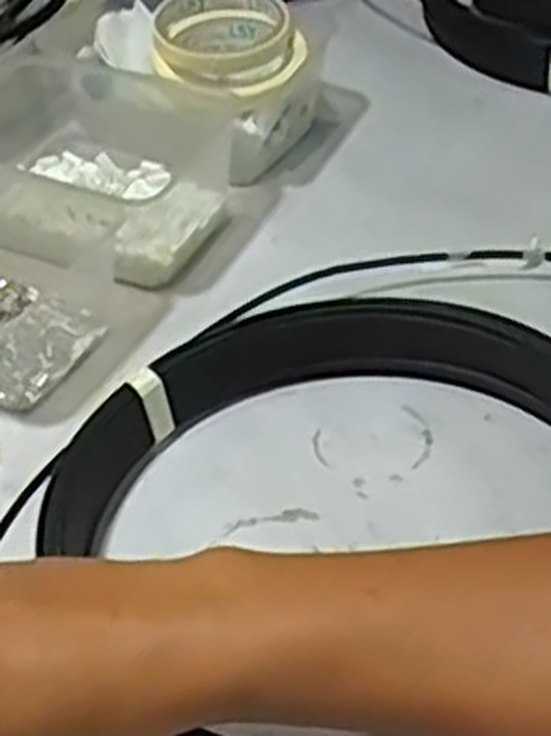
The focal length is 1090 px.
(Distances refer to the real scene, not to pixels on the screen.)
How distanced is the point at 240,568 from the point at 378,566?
0.05m

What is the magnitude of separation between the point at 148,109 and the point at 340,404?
0.26 metres

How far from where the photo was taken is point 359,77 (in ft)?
2.63

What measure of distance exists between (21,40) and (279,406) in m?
0.33

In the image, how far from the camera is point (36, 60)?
0.72 meters

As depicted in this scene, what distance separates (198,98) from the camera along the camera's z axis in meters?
0.68

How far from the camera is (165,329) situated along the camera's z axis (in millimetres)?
628

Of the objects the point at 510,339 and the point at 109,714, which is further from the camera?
the point at 510,339

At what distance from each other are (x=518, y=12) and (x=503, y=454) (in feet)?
1.17

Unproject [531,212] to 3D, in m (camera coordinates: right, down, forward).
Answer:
(0.157, -0.095, 0.679)

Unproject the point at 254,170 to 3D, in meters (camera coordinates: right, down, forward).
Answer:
(-0.013, -0.126, 0.719)

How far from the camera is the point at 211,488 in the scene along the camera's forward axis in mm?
539

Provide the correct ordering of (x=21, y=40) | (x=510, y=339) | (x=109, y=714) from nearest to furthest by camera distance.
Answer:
(x=109, y=714), (x=510, y=339), (x=21, y=40)

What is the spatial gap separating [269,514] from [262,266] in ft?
0.63

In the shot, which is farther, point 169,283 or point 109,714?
point 169,283

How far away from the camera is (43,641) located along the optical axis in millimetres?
340

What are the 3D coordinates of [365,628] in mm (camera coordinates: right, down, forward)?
(29, 83, 342)

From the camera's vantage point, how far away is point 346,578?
35.9 cm

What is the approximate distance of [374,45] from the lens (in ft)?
2.75

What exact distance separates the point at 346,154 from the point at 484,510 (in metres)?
0.31

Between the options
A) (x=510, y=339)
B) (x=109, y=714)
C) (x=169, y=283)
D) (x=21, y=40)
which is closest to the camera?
(x=109, y=714)

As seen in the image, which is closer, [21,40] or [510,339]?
[510,339]

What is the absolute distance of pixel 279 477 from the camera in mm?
535
